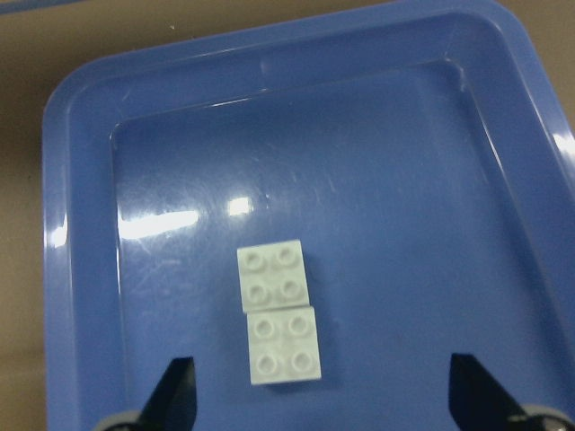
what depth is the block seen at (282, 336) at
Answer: 194 mm
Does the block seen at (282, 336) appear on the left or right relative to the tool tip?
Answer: Left
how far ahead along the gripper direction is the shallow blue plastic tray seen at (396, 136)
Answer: 94 mm
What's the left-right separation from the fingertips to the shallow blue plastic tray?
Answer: 50 mm right
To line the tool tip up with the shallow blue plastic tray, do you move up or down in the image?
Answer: Up
